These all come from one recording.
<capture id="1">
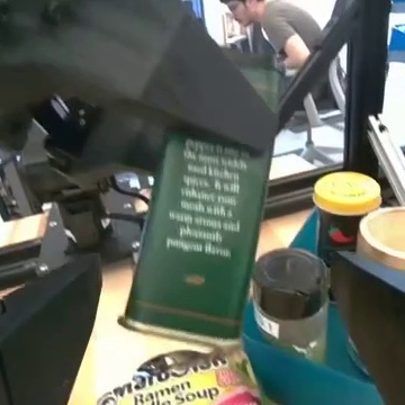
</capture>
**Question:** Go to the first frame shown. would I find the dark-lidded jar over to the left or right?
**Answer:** right

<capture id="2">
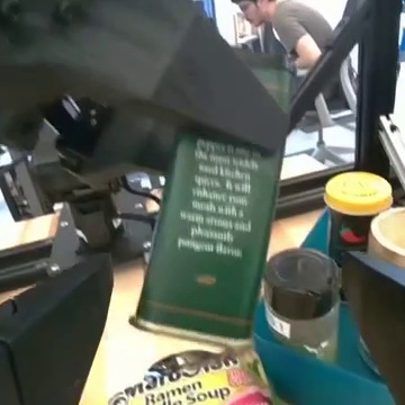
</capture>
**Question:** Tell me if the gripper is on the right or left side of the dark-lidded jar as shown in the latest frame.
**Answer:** left

